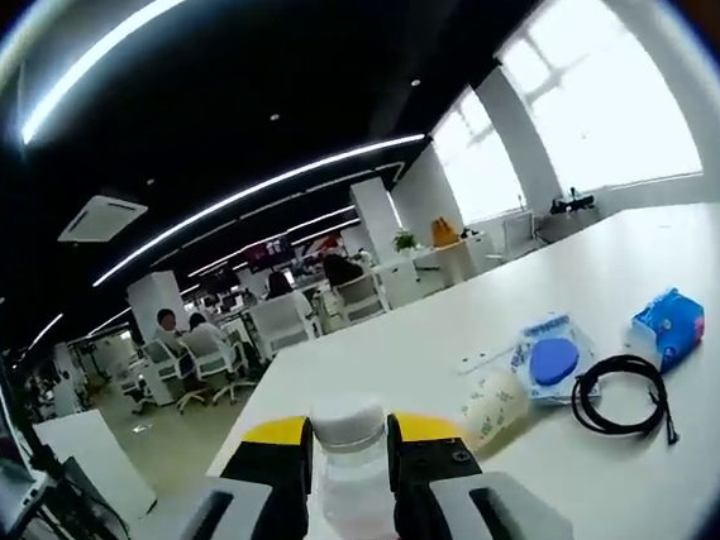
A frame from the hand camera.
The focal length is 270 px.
- Is the surface at column 459, row 192 more in the foreground than the white pillar at column 375, row 218? Reply YES or NO.
- YES.
- For the surface at column 172, row 371 and the potted plant at column 404, row 239, which is farther from the camera? Reply in plain English.
- The potted plant at column 404, row 239 is the farther one.
- Quick one: depth of the surface at column 211, row 450? Answer in meters. Reply in plain English.
- The camera is 1.7 metres from the surface at column 211, row 450.
